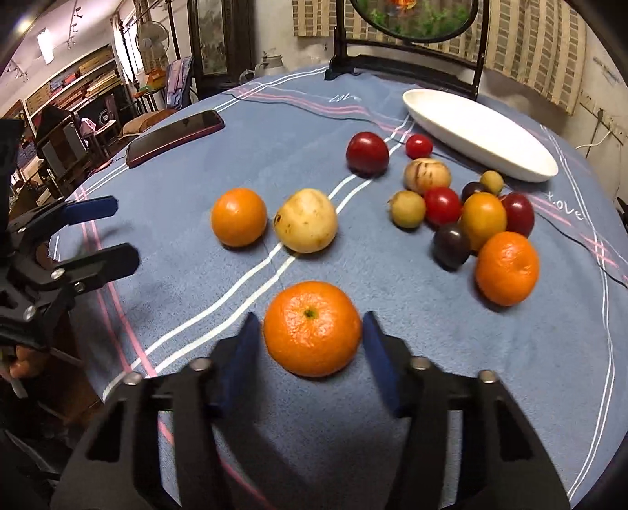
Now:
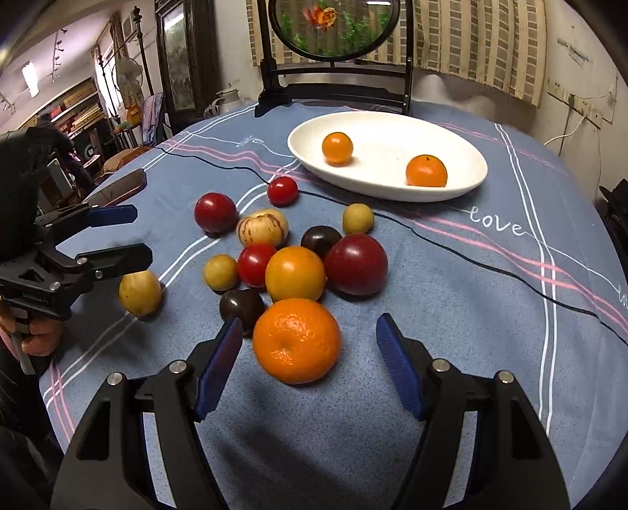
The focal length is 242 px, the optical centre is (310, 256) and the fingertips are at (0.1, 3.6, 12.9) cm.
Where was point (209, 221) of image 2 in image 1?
[363, 160]
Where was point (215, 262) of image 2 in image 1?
[407, 198]
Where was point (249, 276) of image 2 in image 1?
[440, 215]
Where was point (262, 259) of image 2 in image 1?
[450, 200]
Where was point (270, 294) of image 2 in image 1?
[469, 232]
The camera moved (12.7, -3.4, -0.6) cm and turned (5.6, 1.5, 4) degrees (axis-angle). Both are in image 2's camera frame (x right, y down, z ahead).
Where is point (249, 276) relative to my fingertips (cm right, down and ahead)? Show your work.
In image 1: (440, 215)
Lens distortion: too large to triangulate
Depth by eye ~ 15.9 cm
Right of the camera ~ -4.2 cm
Down from the camera ~ 1.4 cm
From the fingertips = (right, down, depth) - fingertips = (-4.2, 1.4, 15.9) - (0.1, 3.6, 12.9) = (-4.3, -2.2, 3.0) cm
Would the fingertips close on that exact spot? no
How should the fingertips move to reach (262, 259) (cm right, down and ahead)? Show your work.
In image 1: (450, 200)
Lens distortion: too large to triangulate
Depth by eye ~ 15.9 cm
Right of the camera = (x - centre x) * depth / focal length = (262 - 310) * 15.9 / 242 = -3.2 cm
Down from the camera = (y - centre y) * depth / focal length = (259 - 256) * 15.9 / 242 = 0.2 cm
From the fingertips = (right, down, depth) - fingertips = (-3.2, 0.2, 15.9) - (0.1, 3.6, 12.9) = (-3.3, -3.4, 3.0) cm
Would the fingertips close on that exact spot? no
